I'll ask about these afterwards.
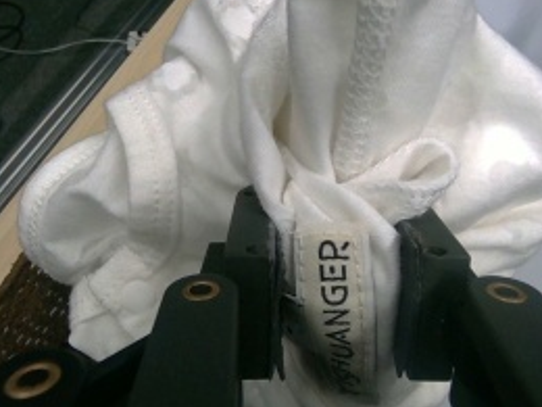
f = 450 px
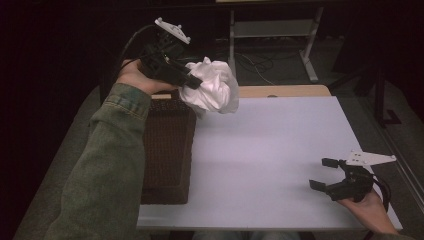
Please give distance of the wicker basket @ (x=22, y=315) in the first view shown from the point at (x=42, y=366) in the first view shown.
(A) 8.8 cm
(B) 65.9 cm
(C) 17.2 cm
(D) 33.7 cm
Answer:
(D)
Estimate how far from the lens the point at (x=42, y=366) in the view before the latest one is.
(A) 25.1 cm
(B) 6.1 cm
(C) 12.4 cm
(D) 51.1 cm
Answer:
(B)
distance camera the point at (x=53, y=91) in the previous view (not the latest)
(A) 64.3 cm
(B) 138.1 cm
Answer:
(B)
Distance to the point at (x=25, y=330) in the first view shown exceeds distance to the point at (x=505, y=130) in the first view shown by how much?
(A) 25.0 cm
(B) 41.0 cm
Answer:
(A)
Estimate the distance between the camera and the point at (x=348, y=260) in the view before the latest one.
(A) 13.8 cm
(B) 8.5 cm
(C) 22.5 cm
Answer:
(B)
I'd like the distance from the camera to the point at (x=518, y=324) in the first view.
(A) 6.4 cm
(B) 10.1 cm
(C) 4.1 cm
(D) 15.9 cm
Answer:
(A)
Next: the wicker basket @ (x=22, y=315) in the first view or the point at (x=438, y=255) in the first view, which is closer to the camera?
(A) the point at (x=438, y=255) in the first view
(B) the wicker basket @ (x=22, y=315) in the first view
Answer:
(A)
